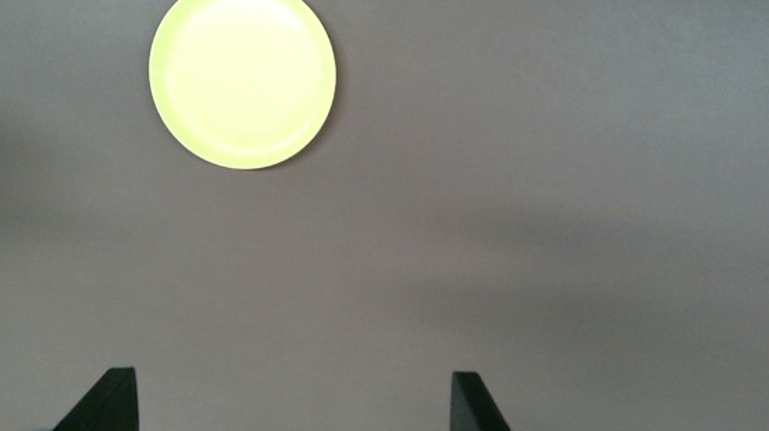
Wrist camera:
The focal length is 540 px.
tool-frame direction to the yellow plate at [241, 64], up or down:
up
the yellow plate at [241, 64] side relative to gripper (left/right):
left
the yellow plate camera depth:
52.2 cm
